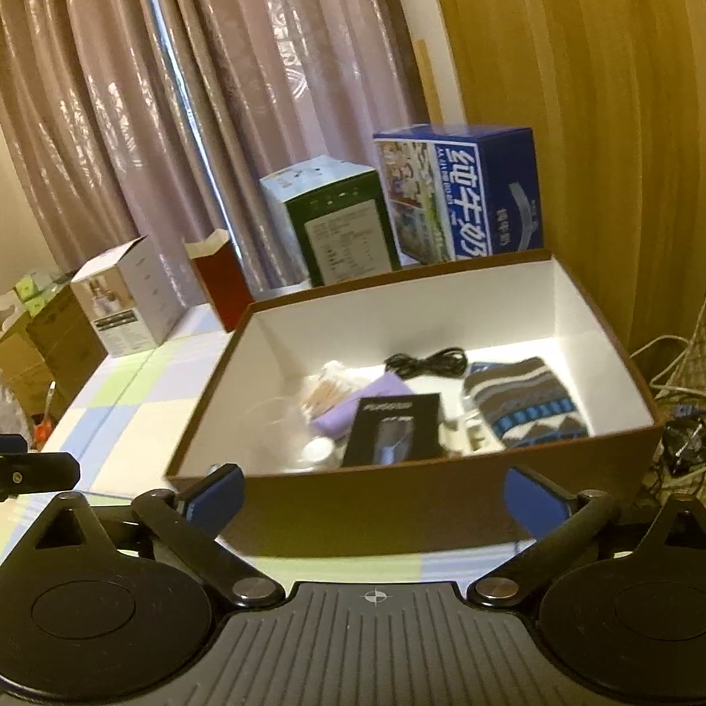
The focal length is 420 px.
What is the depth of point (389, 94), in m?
1.173
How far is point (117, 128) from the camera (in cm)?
119.1
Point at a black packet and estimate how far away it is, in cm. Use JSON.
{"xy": [392, 429], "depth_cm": 35.7}
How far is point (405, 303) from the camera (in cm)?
44.4
